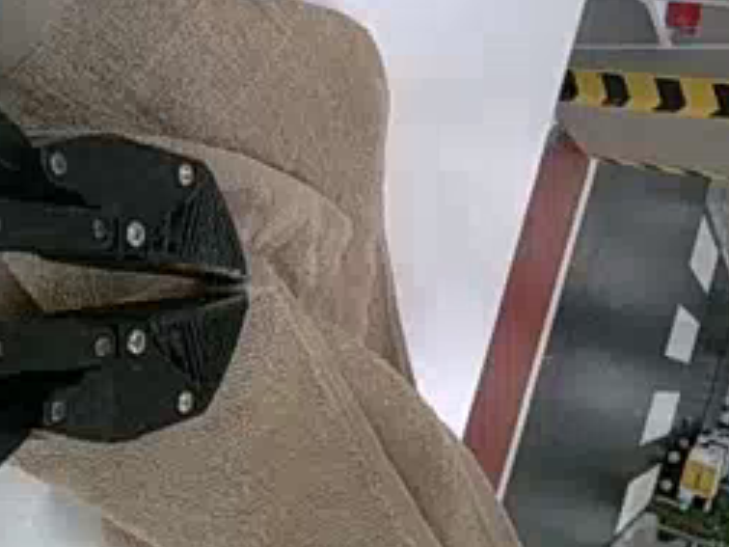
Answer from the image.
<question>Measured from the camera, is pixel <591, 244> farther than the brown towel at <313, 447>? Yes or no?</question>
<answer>Yes</answer>
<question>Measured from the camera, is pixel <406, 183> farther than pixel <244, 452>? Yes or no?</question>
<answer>Yes</answer>
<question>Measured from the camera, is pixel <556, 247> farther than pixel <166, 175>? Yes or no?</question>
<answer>Yes</answer>
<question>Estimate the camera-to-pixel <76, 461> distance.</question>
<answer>About 0.221 m</answer>
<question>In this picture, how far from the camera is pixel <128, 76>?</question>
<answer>About 0.228 m</answer>
